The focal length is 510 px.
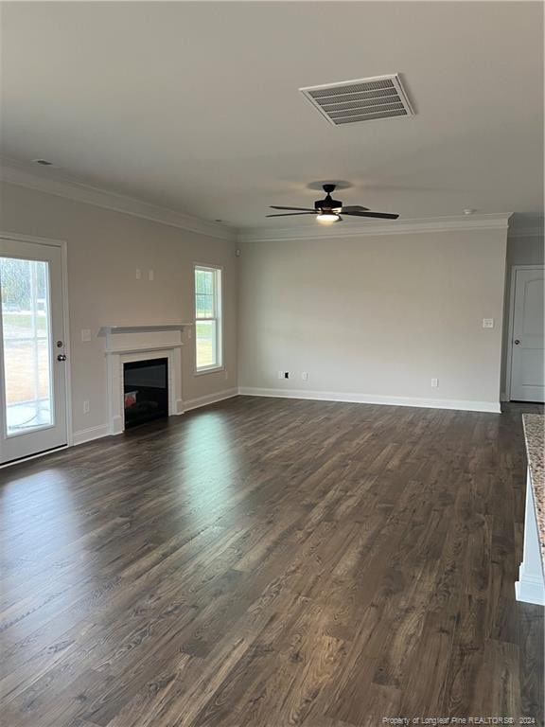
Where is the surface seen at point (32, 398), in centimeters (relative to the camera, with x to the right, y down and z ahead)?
(-225, 33, 478)

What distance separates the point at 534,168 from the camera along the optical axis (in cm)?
452

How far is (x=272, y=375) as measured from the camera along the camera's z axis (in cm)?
841

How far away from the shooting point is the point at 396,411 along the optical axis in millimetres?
7152

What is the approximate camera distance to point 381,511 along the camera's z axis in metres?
3.63

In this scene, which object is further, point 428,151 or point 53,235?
point 53,235

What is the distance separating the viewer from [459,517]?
3.52 m

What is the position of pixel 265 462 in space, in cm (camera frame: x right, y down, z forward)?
(-7, 92, 475)

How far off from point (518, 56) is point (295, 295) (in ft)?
18.6

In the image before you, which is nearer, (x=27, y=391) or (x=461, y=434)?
(x=27, y=391)

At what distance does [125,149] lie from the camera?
13.1ft

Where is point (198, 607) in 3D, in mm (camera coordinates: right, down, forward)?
(-357, 1172, 2451)

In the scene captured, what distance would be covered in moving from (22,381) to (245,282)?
4.44 metres

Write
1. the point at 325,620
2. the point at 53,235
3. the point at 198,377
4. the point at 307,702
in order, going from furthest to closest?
the point at 198,377, the point at 53,235, the point at 325,620, the point at 307,702

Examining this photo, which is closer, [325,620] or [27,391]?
[325,620]

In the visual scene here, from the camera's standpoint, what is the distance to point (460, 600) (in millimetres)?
2518

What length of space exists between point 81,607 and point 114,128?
9.90ft

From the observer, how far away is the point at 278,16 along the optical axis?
7.07ft

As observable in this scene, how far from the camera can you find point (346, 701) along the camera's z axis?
1.86 m

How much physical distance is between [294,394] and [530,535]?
589 centimetres

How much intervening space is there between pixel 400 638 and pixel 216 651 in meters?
0.80

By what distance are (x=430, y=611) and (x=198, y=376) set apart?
215 inches

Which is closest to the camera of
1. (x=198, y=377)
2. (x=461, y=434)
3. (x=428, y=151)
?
(x=428, y=151)
